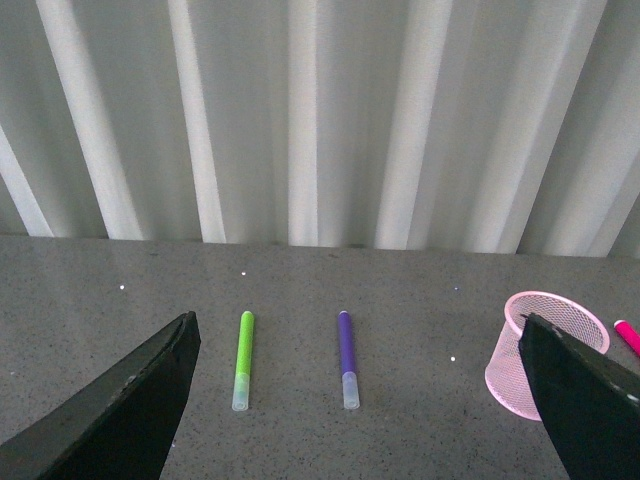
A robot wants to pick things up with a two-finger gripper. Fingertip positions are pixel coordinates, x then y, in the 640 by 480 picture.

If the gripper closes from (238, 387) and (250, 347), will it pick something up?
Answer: No

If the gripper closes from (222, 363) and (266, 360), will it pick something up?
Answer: Yes

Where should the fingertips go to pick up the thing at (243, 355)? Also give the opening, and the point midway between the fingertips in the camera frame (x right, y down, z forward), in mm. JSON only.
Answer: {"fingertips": [[228, 358], [260, 358]], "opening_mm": 36, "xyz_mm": [-85, 128, 452]}

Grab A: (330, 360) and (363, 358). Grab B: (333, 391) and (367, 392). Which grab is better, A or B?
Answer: A

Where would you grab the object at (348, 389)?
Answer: [[331, 355], [362, 356]]

